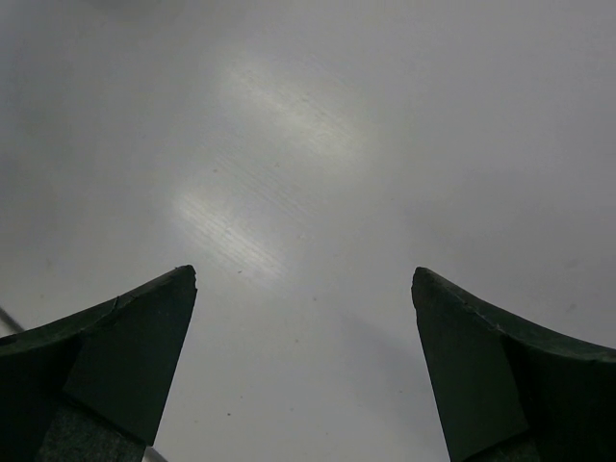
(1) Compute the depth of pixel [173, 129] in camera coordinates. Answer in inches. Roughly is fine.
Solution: 15
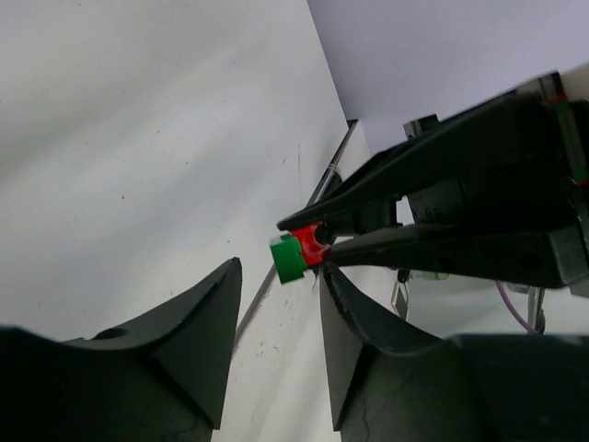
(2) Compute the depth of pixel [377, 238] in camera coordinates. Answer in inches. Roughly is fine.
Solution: 7
